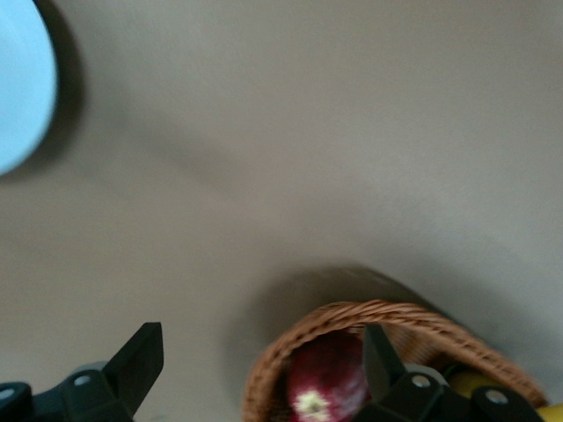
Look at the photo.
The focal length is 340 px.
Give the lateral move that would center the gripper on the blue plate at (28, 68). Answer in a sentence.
Seen from the wrist camera, the blue plate at (28, 68) is offset from the fingertips by 207 millimetres to the left.
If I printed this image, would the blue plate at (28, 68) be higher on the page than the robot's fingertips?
Yes.
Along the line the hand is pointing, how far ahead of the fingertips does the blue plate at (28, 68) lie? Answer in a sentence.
The blue plate at (28, 68) lies ahead of the gripper tips, along the gripper axis, by 138 millimetres.
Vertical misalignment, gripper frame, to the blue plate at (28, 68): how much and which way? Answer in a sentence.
The up/down move of the end effector in its own frame that lines it up with the blue plate at (28, 68) is 175 millimetres up.
